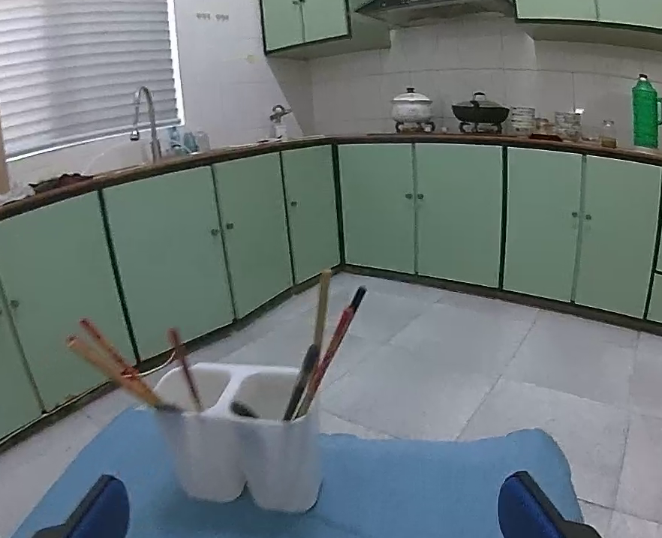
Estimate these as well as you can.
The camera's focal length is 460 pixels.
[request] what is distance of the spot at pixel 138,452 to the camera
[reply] 1.6 feet
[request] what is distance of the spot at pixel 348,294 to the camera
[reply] 7.8 feet
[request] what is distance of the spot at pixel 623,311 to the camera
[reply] 5.9 feet
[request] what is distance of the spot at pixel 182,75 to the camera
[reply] 7.5 feet
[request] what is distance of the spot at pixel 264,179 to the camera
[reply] 6.9 feet
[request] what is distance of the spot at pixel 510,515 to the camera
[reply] 0.3 feet
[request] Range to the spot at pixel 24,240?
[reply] 4.1 feet
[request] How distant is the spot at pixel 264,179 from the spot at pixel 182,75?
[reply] 2.8 feet
